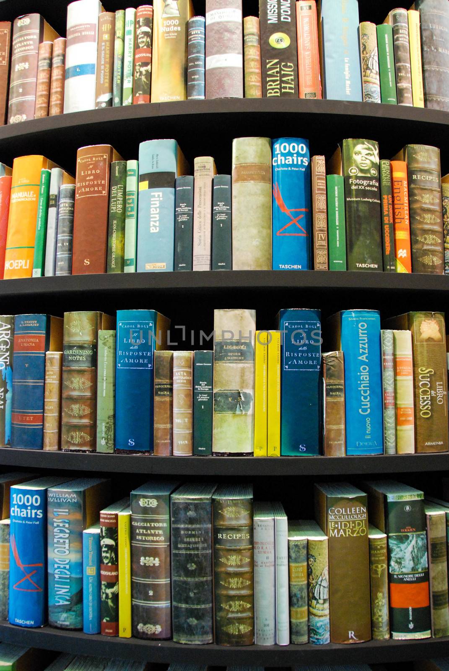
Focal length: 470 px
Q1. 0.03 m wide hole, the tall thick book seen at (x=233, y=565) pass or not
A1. No

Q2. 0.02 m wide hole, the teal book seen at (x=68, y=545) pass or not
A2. No

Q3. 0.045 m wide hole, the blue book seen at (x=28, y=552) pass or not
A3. No

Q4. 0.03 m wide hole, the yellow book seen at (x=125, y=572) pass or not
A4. Yes

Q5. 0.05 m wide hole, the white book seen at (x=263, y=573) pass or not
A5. Yes

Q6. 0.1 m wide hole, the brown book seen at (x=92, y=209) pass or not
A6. Yes

